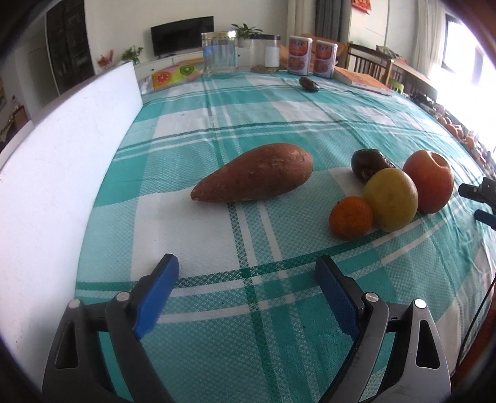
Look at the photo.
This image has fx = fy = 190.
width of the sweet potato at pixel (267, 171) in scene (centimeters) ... 3.5
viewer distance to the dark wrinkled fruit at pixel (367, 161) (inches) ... 5.4
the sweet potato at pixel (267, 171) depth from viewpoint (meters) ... 0.124
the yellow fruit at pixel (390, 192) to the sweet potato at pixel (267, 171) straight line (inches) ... 3.5
